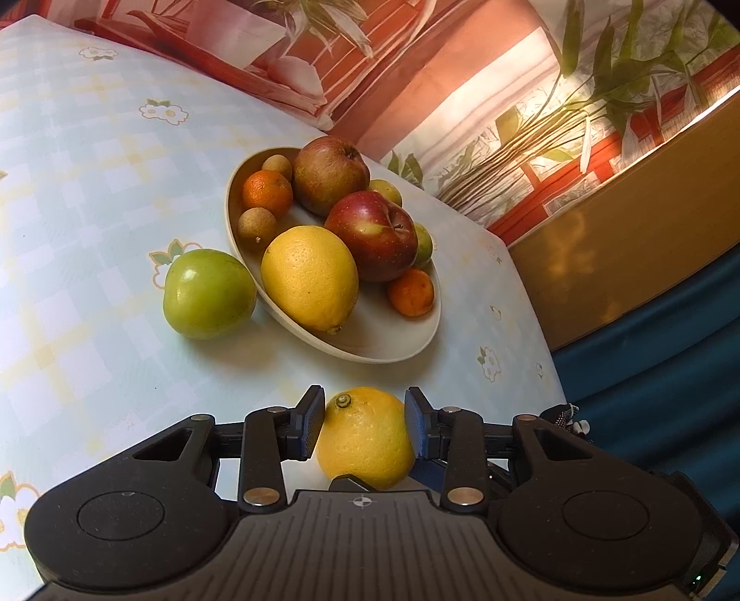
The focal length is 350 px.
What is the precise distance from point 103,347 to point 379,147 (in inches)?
20.56

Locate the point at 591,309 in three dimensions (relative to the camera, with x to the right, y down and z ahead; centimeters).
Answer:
(56.8, -1.0, 72.4)

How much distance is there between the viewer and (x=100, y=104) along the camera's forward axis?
18.0 cm

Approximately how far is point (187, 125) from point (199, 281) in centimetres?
18.6

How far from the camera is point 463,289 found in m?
0.397

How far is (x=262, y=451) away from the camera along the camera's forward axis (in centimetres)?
7.9

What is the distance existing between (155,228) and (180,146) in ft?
0.287

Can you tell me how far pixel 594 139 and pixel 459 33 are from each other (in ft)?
1.132

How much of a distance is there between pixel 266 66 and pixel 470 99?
311mm

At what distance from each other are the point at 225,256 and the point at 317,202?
0.386 feet

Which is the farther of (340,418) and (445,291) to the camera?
(445,291)

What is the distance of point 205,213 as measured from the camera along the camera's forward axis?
0.693ft

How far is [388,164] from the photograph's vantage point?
0.567 meters

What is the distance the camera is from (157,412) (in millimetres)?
140

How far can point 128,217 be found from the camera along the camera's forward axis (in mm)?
170

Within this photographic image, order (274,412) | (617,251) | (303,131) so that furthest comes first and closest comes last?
(617,251) → (303,131) → (274,412)

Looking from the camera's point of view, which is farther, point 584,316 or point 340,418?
point 584,316

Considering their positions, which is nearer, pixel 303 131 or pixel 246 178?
pixel 246 178

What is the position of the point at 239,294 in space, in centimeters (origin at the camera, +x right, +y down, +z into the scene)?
(-5.8, -0.9, 15.8)

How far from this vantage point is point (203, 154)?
232 mm

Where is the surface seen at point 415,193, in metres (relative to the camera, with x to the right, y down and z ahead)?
(0.072, -0.163, 0.450)

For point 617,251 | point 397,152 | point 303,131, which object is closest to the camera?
point 303,131

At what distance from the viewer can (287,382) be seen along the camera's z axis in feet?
0.645
